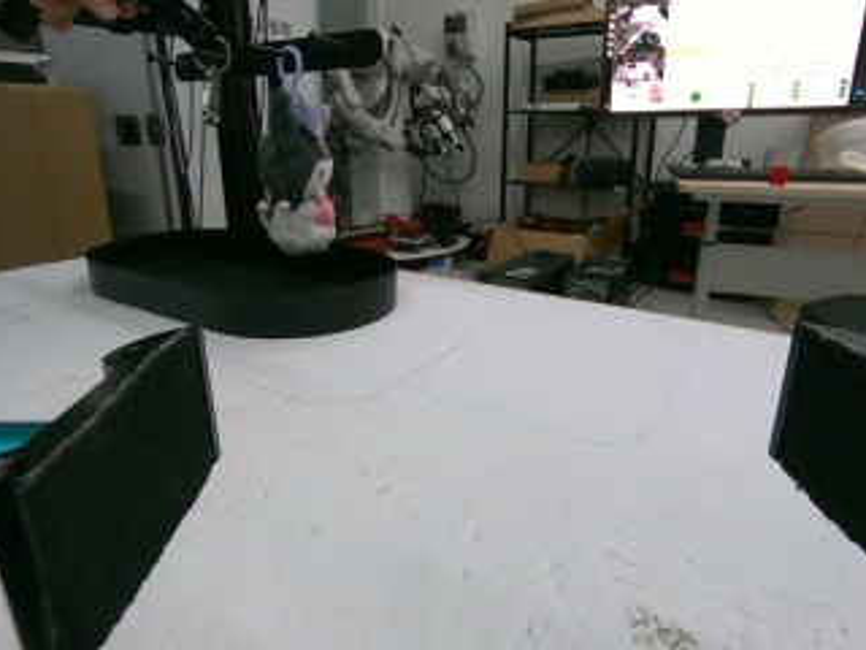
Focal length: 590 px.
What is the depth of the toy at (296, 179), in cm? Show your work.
Real size ≈ 15.7 cm
Endpoints: (296, 50), (296, 253)
Size in pixels = 253 − 50 = 203 px
Depth = focal length × real size / size in pixels = 590 × 15.7 / 203 = 45.6 cm
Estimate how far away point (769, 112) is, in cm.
150.5
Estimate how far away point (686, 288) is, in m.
2.729
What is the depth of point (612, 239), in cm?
269.9
